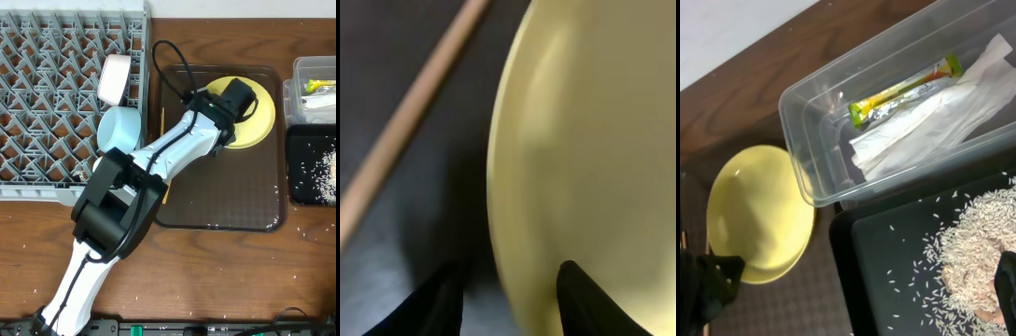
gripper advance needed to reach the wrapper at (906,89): 27.6 cm
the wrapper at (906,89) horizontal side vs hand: right
